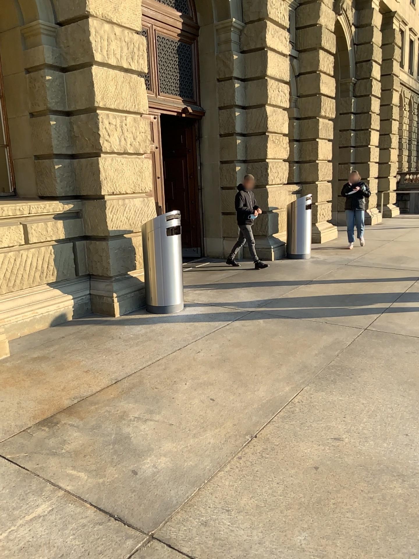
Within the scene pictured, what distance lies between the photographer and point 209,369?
4102mm

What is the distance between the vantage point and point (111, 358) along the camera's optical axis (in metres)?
4.47

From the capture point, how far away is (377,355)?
4.17 metres

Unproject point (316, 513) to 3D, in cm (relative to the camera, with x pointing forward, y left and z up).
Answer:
(234, -54, -121)

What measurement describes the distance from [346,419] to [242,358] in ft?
4.38

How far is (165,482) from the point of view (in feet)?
8.53

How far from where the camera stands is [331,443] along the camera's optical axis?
2.91 metres

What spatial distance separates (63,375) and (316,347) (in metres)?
2.37

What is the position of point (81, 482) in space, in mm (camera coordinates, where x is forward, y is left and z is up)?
(2607, 720, -1177)

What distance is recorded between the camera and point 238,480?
2596mm

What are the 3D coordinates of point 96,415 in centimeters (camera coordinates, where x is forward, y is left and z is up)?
(336, 82, -103)

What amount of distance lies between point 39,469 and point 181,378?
1466 mm

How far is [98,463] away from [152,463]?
33 centimetres

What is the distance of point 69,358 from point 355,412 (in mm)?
2720

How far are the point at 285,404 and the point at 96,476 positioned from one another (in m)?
1.45

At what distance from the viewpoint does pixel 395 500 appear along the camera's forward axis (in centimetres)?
240

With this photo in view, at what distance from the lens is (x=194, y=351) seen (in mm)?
4543

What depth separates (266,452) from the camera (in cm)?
284
